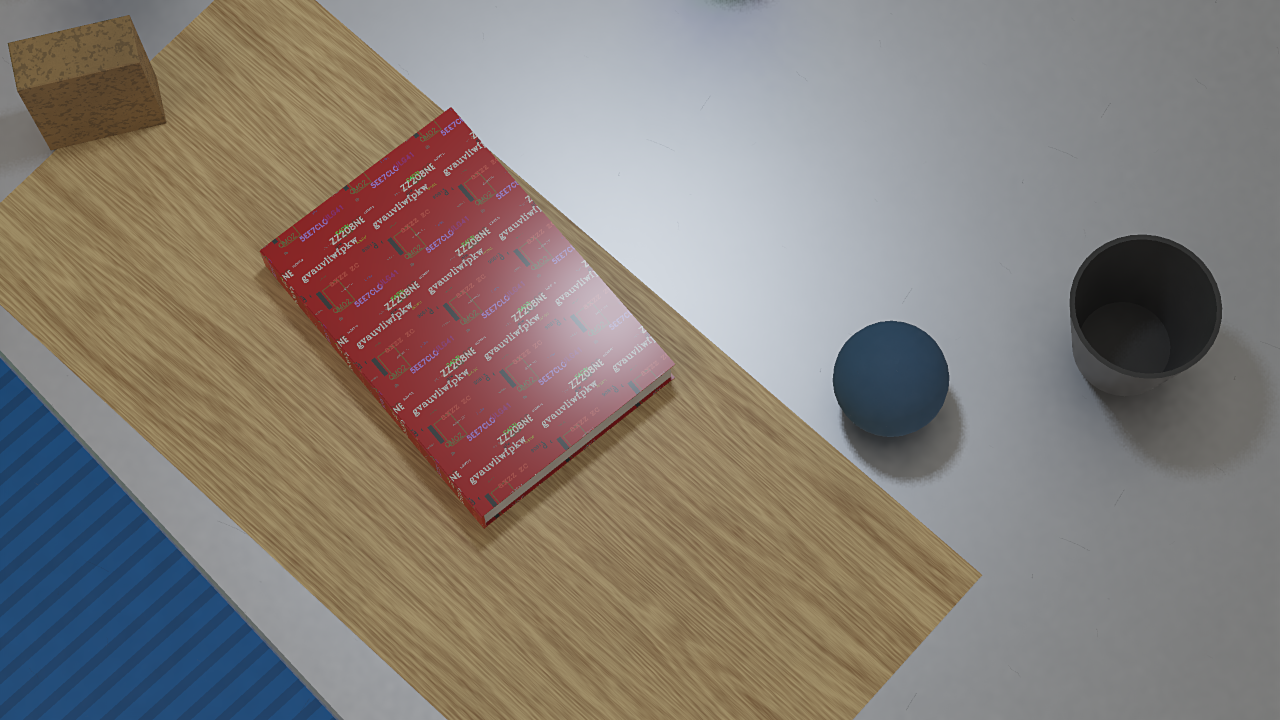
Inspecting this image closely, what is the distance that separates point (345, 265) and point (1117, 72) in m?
0.483

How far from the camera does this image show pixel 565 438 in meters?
1.520

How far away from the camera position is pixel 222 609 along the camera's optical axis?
7.584 feet

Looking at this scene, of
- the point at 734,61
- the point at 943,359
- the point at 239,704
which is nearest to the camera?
the point at 943,359

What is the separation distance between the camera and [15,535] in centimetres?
233.3

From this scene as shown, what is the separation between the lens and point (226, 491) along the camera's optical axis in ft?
5.051

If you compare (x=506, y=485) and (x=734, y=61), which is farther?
(x=734, y=61)

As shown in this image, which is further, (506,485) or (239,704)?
(239,704)

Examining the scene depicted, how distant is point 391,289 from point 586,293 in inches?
4.48

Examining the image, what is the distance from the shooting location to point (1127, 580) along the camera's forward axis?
152.1 centimetres

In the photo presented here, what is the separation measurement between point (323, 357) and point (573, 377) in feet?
0.499

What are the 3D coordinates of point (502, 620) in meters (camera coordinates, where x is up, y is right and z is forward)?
(-0.149, -0.079, 1.515)

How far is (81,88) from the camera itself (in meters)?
1.537

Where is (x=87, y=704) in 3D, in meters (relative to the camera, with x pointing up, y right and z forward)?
(-0.297, -0.476, 2.286)

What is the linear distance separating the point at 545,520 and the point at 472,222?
181 millimetres

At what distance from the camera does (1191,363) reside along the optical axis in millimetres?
1482

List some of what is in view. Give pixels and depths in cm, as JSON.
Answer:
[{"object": "ball", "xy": [891, 378], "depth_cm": 149.0}, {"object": "book", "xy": [468, 316], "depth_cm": 154.3}]

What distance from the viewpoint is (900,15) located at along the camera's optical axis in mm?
1630
